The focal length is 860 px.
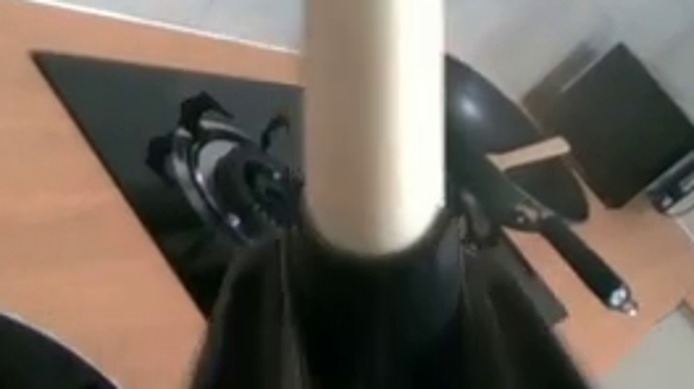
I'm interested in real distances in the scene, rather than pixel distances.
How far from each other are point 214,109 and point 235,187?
7.9 centimetres

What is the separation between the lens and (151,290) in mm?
604

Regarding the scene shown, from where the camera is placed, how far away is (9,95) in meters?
0.64

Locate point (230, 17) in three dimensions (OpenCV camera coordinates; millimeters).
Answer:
(-135, -199, 1002)

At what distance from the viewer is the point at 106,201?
639 millimetres

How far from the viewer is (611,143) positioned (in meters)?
1.71

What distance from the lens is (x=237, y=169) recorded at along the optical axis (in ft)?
2.47

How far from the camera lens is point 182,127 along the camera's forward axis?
0.75m

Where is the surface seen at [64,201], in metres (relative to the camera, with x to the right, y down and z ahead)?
(-0.202, 0.005, 0.603)

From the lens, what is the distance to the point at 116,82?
0.76 metres

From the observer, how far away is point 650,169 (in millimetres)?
1700

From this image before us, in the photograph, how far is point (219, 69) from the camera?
0.95m

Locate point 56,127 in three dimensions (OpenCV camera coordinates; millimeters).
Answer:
(-223, -51, 655)
